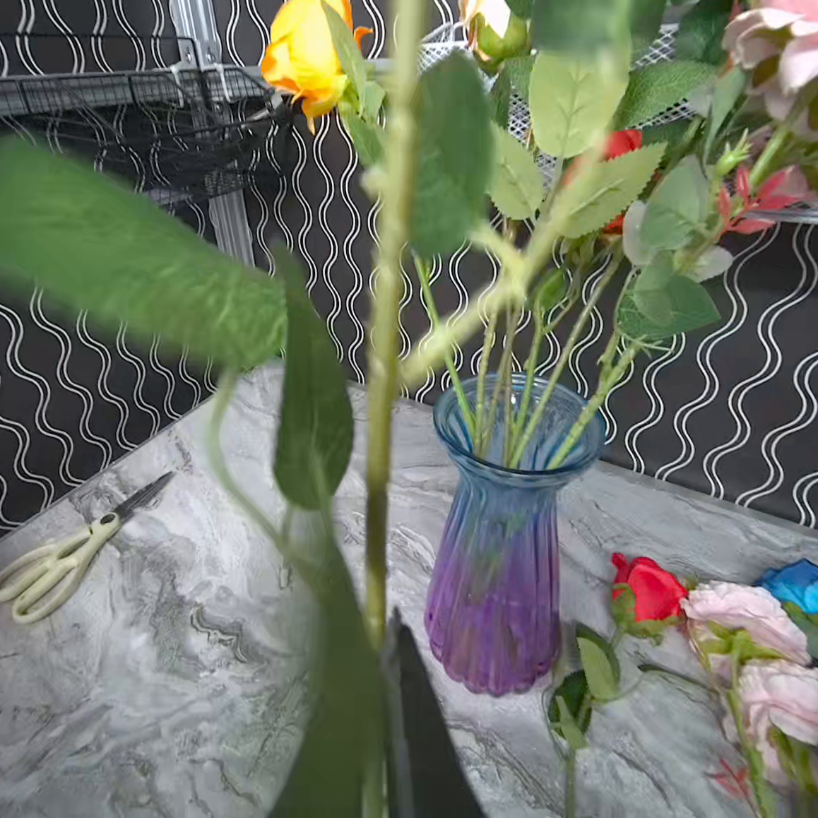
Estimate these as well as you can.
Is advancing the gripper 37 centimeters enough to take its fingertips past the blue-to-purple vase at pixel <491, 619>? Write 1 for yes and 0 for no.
1

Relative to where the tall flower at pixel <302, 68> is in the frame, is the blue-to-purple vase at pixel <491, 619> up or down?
down

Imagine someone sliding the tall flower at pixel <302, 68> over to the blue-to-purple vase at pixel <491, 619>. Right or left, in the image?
right

